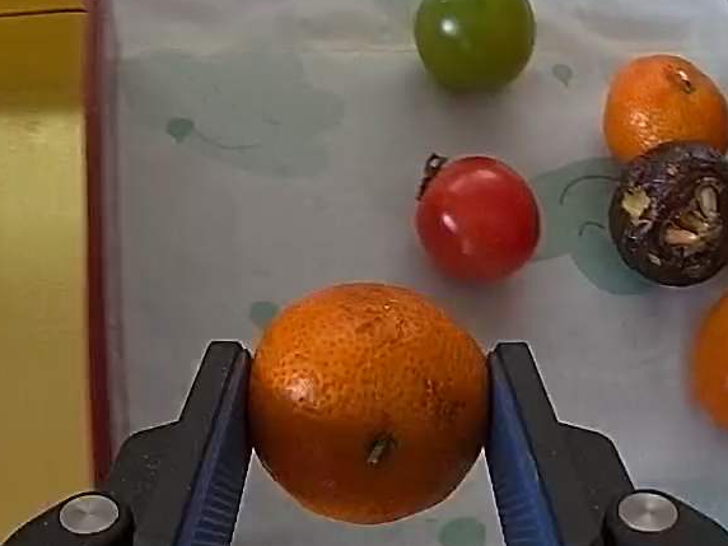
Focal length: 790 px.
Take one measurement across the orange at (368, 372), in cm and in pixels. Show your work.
True size: about 3.6 cm
Endpoints: (368, 281), (368, 525)
Apparent size = 525 - 281 = 244 px
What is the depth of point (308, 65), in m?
0.235
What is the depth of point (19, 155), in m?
0.202
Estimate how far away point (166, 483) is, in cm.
8.2
